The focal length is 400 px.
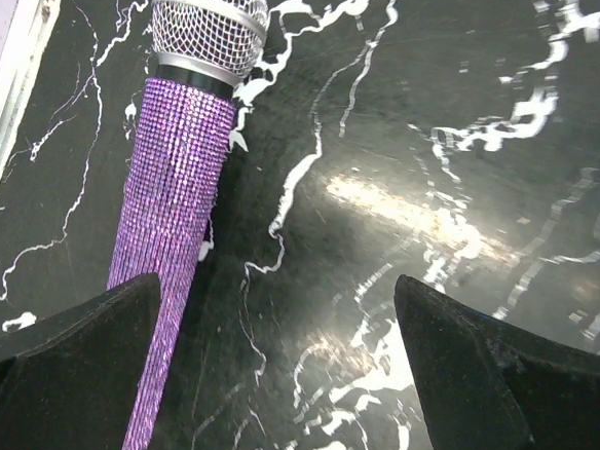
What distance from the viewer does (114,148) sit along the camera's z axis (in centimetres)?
21.0

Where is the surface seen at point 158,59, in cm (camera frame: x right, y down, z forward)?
(-6.1, -7.1, 17.2)

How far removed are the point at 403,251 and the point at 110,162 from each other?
0.537 feet

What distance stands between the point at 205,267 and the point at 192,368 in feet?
0.192

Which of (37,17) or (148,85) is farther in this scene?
(37,17)

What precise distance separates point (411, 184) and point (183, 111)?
0.395ft

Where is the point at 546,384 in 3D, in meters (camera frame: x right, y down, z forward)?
(0.041, 0.027, 0.068)

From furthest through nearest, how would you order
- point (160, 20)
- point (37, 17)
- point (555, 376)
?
point (37, 17)
point (160, 20)
point (555, 376)

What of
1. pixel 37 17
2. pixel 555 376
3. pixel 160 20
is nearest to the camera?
pixel 555 376

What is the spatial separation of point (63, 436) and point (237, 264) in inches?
5.50

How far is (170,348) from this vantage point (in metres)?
0.195

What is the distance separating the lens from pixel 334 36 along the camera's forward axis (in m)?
0.208

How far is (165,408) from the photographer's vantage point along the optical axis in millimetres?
223

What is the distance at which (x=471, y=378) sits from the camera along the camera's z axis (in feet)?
0.305

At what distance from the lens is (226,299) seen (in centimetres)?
21.9

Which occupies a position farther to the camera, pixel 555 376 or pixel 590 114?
pixel 590 114

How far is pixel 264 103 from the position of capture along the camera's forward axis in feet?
0.690

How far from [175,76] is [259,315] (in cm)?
12.7

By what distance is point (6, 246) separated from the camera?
0.699ft

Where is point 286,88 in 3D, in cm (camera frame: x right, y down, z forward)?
(-0.7, -7.0, 21.0)

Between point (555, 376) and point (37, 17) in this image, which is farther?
point (37, 17)

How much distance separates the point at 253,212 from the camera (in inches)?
8.46

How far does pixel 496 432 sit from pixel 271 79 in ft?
0.595
